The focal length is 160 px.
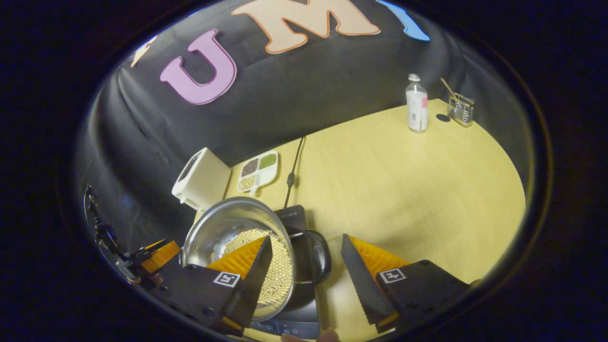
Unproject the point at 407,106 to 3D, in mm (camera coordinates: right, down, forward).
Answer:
(282, -210, 306)

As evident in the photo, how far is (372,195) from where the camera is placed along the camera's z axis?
0.29 metres

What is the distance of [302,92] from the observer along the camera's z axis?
40.4cm

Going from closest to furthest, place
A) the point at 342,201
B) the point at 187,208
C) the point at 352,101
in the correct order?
the point at 342,201
the point at 352,101
the point at 187,208

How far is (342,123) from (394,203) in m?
0.38

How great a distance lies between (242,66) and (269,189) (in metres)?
0.42

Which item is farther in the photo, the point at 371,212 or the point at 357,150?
the point at 357,150

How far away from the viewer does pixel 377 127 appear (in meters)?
0.42

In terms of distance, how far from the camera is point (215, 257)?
244 mm

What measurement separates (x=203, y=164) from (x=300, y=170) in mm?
313

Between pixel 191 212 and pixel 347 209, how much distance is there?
2.543ft

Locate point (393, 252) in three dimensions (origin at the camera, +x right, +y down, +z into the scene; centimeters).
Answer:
(14.7, 14.8, 19.1)

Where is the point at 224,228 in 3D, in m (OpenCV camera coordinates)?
(-0.169, 0.130, 0.272)

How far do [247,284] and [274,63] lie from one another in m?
0.50

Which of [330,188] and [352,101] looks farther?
[352,101]

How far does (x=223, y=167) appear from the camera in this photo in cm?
50.6

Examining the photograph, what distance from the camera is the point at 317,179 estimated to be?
14.88 inches

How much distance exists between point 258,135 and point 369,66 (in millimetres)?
465

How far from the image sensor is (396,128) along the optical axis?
0.39 meters

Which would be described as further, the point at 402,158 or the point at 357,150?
the point at 357,150

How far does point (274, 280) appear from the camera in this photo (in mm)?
177

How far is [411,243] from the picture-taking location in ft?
0.61

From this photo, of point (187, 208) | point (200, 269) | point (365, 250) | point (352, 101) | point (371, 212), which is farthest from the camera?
point (187, 208)
